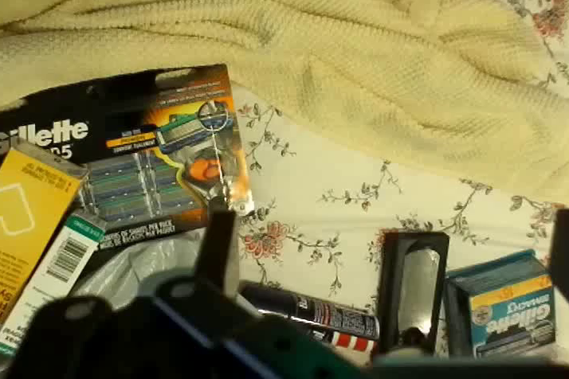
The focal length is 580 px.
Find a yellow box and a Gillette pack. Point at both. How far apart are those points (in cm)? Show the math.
Yellow box: at (33, 187), depth ≈ 38.4 cm
Gillette pack: at (497, 293), depth ≈ 54.0 cm
Offset in the image plane ≈ 37.6 cm
Depth offset = 54.0 - 38.4 = 15.6 cm
Straight-line distance = sqrt(offset in the image plane^2 + depth offset^2) = sqrt(37.6^2 + 15.6^2) = 40.7 cm
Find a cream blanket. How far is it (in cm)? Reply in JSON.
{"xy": [356, 34], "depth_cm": 45.6}
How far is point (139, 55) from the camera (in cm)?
41.3
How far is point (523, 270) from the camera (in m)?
0.554
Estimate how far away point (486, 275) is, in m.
0.548
